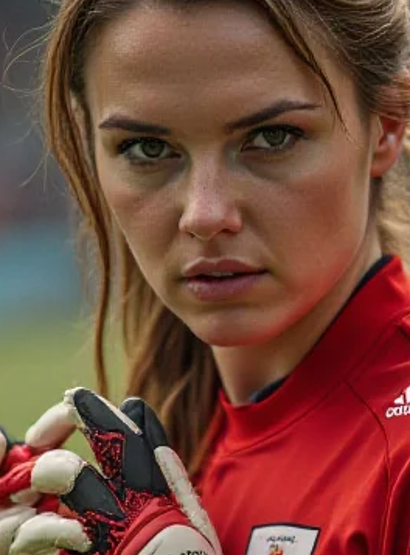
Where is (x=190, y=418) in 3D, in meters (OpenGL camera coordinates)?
(-0.02, -0.21, -2.06)

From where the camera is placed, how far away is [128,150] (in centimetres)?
176

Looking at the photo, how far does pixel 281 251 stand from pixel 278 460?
26 cm

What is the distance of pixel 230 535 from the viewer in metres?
1.73

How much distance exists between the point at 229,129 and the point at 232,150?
0.03m

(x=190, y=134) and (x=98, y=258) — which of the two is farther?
(x=98, y=258)

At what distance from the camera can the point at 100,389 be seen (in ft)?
7.22

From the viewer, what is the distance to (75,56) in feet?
6.13

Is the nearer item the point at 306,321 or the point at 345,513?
the point at 345,513

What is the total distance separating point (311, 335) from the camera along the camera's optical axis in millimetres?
1854

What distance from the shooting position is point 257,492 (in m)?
1.73

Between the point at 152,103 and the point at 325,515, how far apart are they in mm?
522

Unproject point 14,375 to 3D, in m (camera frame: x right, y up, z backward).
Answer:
(-1.79, -0.92, -13.29)

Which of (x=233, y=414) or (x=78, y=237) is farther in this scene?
(x=78, y=237)

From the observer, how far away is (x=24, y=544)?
1642 mm

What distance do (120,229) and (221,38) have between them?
396 mm

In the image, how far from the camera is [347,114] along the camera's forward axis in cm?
175

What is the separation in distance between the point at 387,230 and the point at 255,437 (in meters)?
0.40

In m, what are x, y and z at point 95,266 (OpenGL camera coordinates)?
(-0.17, 0.02, -2.27)

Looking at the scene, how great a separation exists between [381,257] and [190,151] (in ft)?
1.12

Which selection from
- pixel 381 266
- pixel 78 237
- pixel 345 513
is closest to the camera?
pixel 345 513

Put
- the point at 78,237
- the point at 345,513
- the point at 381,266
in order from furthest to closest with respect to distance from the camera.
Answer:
the point at 78,237 > the point at 381,266 > the point at 345,513

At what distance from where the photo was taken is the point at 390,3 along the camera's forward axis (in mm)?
1880
